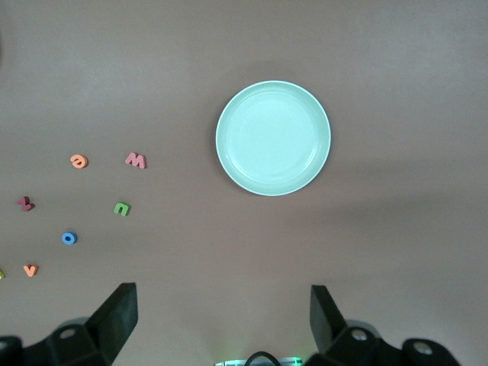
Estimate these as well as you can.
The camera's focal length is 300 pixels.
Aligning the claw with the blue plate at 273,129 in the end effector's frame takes 63 mm to the right and 115 mm up.
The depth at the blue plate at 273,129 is 527 mm.
